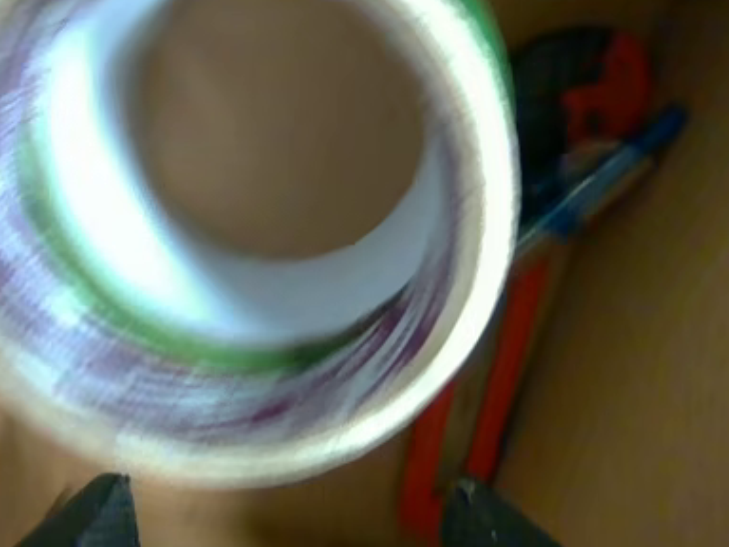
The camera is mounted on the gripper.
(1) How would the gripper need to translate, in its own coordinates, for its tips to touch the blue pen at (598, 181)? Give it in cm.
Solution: 7.2 cm right, 3.0 cm up, 7.0 cm forward
